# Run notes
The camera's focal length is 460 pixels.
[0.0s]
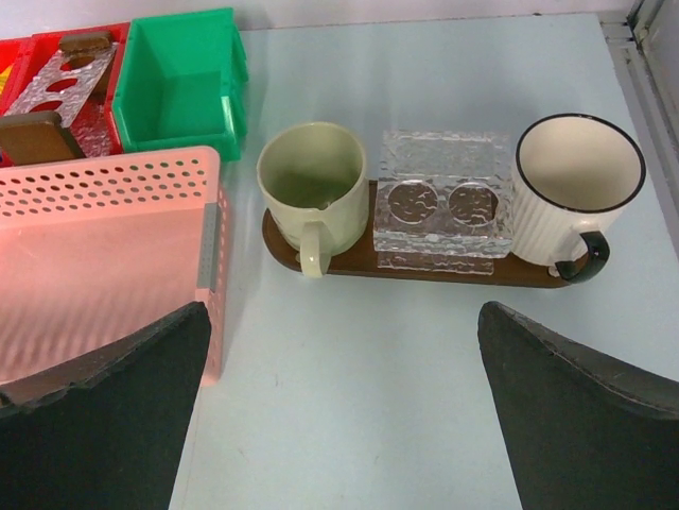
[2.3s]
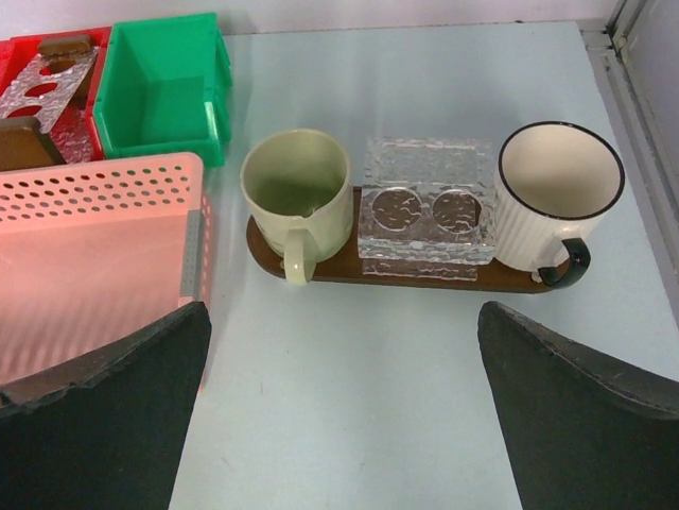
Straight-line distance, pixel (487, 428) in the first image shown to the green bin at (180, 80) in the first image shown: 53.2 cm.
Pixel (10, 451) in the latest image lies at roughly 6.1 cm from the camera.
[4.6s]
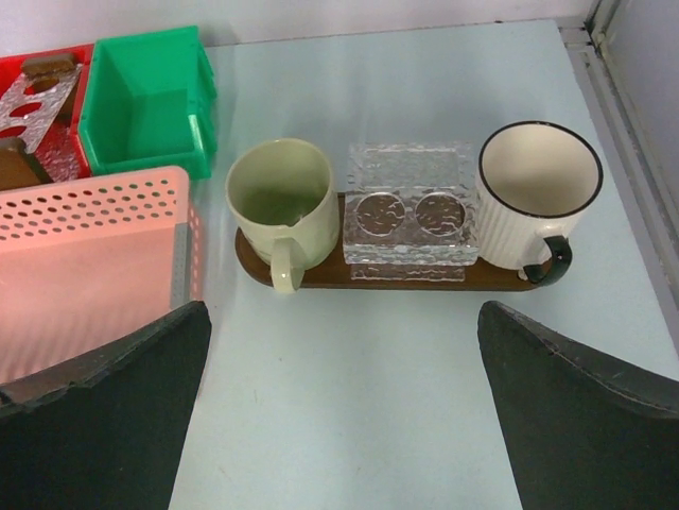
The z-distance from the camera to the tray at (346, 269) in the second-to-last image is 41.0 cm.
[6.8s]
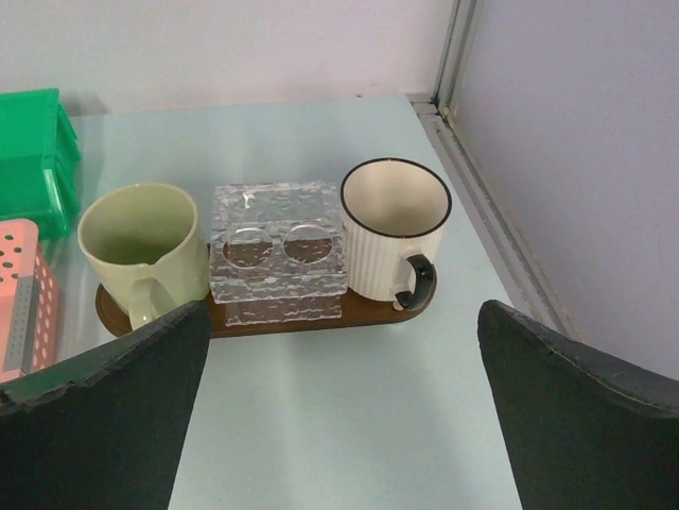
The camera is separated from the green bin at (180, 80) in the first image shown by 58.3 cm.
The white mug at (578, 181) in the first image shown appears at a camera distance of 36.5 cm.
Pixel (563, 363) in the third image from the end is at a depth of 9.2 cm.
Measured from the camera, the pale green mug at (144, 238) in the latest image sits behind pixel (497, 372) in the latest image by 25.8 cm.
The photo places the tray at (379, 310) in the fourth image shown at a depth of 40.3 cm.
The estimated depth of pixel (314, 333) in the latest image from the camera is 41.6 cm.
